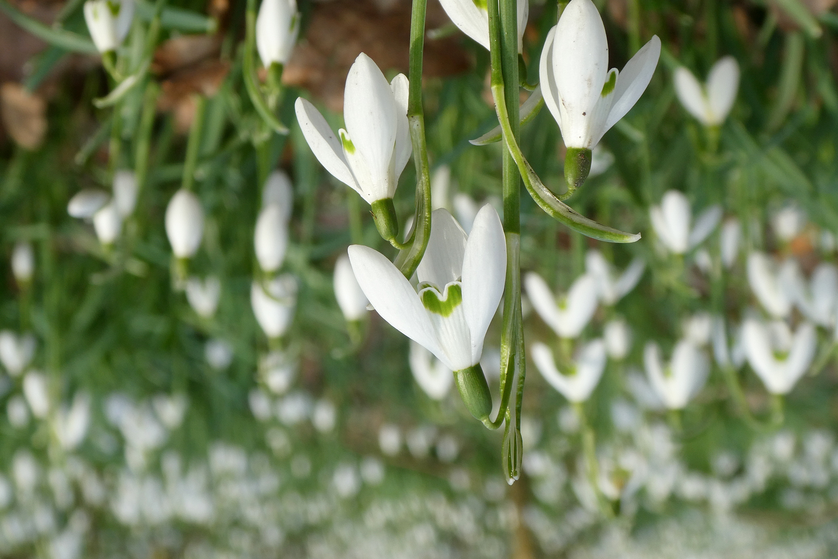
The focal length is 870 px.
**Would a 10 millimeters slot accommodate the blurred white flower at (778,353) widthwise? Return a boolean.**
False

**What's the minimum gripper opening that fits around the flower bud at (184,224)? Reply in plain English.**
I'd estimate 10 millimeters.

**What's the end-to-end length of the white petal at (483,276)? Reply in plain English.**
Best guess, 20 millimeters.

